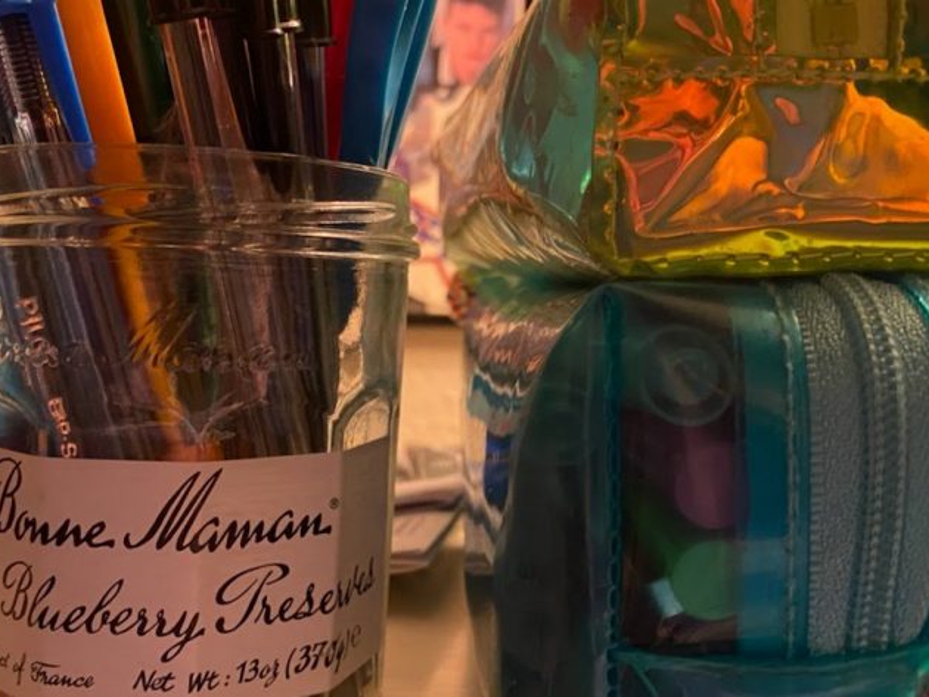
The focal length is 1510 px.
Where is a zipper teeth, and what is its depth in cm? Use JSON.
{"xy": [878, 460], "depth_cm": 25.6}
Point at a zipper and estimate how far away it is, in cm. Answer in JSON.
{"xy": [872, 466], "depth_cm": 25.6}
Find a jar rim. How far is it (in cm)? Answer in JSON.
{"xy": [171, 201], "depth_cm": 24.7}
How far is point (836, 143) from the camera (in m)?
0.253
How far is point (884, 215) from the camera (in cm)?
25.5
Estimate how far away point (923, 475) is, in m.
0.258
